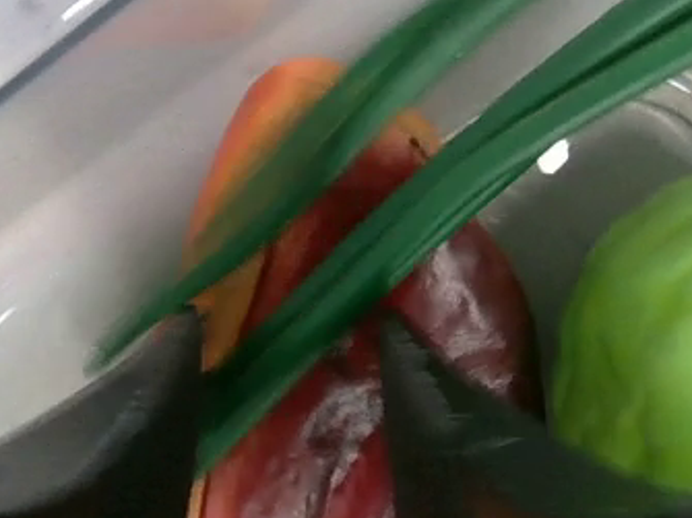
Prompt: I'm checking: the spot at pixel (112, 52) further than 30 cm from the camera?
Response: no

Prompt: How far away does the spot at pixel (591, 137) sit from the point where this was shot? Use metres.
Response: about 0.167 m

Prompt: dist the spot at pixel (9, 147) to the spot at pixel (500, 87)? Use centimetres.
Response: about 10.3 cm

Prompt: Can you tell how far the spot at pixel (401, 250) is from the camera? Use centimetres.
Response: about 14.2 cm

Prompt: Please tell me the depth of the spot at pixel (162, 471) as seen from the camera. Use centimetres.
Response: about 9.1 cm

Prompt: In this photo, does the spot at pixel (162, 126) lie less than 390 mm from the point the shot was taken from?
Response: yes

